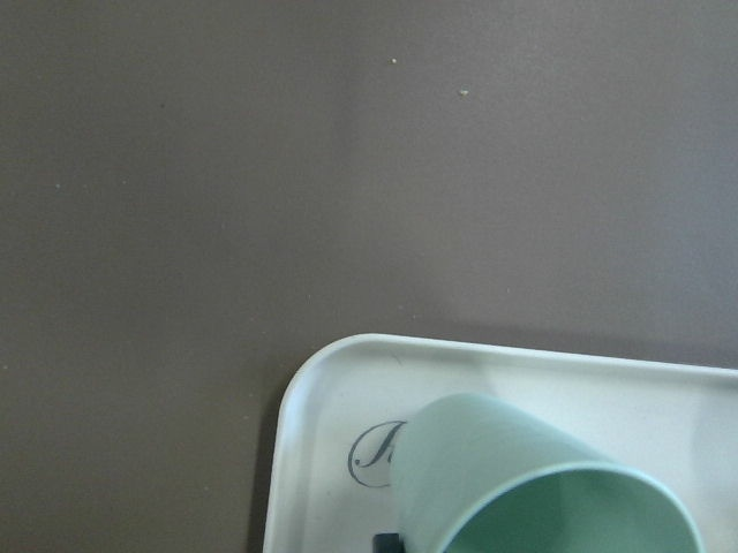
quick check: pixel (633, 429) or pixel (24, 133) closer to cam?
Pixel (24, 133).
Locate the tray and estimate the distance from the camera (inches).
(334, 393), 8.4 in
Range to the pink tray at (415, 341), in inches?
Pink tray not visible.
